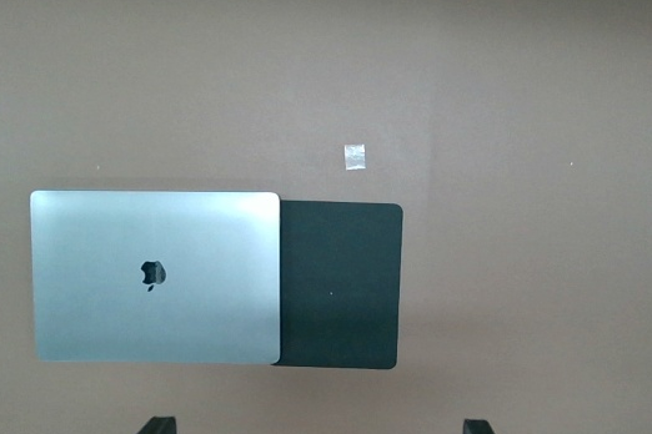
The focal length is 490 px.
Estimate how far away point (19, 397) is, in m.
0.610
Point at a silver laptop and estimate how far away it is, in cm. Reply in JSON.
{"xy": [149, 276], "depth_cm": 58.9}
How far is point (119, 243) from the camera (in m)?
0.586
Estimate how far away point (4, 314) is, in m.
0.603
